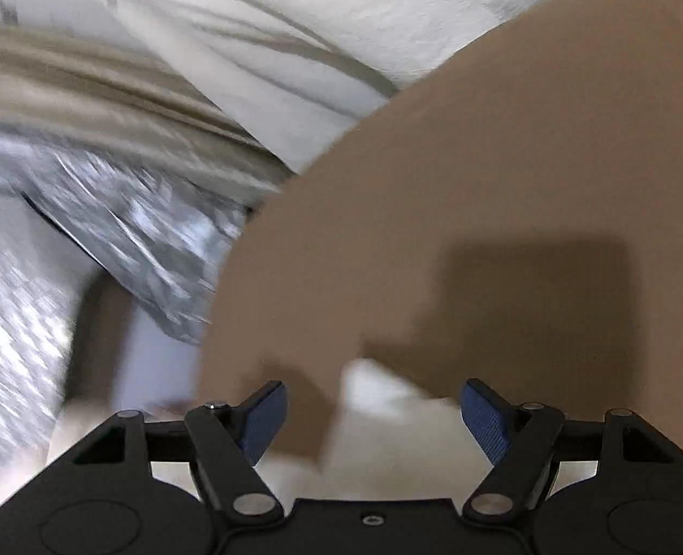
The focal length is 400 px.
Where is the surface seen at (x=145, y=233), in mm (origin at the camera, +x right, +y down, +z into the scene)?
(-568, -128, 1067)

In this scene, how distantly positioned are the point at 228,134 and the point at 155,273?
45.7 centimetres

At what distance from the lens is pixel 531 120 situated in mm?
239

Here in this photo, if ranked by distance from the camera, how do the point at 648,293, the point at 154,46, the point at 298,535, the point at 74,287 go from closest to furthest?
the point at 298,535 → the point at 648,293 → the point at 154,46 → the point at 74,287

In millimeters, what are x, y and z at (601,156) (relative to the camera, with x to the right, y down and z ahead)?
(144, -70, 185)

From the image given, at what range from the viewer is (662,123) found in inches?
6.04

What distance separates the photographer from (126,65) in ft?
3.25

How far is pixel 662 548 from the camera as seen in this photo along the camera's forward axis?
0.109 feet

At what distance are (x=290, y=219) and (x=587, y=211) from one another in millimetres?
453

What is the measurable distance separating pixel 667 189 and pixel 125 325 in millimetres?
1245

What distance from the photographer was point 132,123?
0.99 m

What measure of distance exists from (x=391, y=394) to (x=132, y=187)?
3.417 feet

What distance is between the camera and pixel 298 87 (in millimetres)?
669

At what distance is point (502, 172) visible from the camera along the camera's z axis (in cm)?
25.1

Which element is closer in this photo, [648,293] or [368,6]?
[648,293]

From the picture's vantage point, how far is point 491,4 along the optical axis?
0.40m

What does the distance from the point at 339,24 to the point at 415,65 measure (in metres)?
0.12

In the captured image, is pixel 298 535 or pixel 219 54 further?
pixel 219 54

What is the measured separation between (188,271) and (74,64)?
29.25 inches

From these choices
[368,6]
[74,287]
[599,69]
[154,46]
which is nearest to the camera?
[599,69]

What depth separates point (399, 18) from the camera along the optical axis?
441 millimetres

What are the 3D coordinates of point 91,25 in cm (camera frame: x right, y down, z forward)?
(-76.7, -75.5, 86.7)
